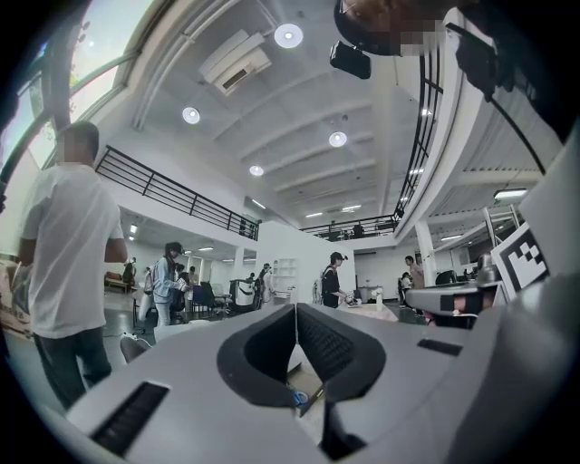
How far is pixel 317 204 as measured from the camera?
7759 mm

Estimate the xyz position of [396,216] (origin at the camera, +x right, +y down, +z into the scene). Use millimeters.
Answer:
(4167, -710, 4601)

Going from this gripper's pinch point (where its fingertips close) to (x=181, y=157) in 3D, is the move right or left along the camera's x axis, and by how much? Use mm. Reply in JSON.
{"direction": "left", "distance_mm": 3441}

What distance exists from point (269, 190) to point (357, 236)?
4.77 meters

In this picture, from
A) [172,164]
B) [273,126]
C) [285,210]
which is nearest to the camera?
[172,164]

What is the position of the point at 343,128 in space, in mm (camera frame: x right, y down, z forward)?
(1756, -3604, 3785)

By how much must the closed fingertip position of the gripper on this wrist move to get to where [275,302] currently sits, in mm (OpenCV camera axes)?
(-504, 2154, 4003)

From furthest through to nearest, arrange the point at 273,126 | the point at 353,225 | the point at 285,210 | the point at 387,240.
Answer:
the point at 285,210
the point at 353,225
the point at 387,240
the point at 273,126

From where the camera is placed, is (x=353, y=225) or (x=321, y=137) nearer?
(x=321, y=137)

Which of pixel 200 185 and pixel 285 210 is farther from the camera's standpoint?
pixel 285 210

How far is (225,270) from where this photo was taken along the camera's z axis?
23.521 feet

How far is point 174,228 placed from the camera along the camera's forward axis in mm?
3261

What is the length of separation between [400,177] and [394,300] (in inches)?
215.45

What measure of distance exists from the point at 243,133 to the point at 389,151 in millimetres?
4918

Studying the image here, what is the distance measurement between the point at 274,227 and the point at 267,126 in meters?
3.69

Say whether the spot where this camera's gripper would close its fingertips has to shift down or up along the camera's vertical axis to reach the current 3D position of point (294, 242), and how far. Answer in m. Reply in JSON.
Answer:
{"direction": "down", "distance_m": 0.246}

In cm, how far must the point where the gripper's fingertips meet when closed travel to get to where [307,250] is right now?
445.5

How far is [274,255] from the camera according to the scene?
4927 millimetres

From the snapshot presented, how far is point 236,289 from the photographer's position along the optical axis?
151.81 inches

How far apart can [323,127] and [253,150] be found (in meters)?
2.76

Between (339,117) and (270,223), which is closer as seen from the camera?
(339,117)

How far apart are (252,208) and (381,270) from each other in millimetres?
6655

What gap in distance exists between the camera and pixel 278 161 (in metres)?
5.32

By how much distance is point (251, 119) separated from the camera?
11.693ft

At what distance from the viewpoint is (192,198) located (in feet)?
11.77

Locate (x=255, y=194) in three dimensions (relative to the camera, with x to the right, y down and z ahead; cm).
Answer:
(-166.4, -182.4, 601.4)

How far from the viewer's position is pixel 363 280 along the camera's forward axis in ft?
16.83
